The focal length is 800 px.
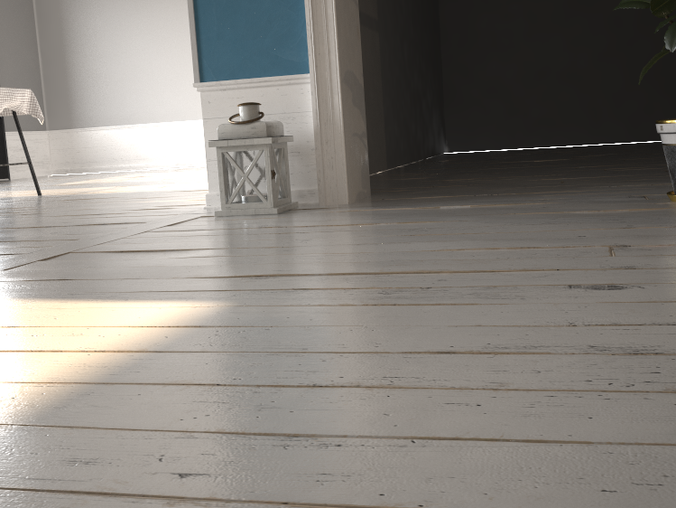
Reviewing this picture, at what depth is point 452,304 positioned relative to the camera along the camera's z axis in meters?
1.46

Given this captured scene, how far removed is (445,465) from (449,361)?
1.13 ft

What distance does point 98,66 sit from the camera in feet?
34.5

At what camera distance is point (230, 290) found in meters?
1.76

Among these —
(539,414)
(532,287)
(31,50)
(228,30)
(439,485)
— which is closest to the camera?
(439,485)

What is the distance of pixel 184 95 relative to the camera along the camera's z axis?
1025cm

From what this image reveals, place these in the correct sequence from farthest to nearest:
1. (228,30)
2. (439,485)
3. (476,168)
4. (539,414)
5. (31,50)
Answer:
1. (31,50)
2. (476,168)
3. (228,30)
4. (539,414)
5. (439,485)

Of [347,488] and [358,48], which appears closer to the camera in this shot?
[347,488]

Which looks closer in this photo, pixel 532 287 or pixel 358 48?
pixel 532 287

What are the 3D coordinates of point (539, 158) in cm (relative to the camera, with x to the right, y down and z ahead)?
(170, -80, 663)

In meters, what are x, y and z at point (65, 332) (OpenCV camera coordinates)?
(-0.49, 0.14, 1.47)

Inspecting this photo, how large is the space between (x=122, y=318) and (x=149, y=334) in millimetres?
165

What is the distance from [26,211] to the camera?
4.56m

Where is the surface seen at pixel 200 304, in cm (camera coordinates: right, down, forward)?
(-28, 10, 163)

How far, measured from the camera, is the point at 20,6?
10.4 metres

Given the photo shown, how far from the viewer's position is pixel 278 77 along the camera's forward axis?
3597 mm

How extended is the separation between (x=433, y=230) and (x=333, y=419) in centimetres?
164

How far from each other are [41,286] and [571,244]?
4.33 feet

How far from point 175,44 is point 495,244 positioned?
29.0ft

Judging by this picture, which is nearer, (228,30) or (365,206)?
(365,206)

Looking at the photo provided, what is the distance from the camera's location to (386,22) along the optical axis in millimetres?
6476

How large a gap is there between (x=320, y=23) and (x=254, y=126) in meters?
0.57

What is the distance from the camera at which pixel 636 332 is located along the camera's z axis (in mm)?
1188
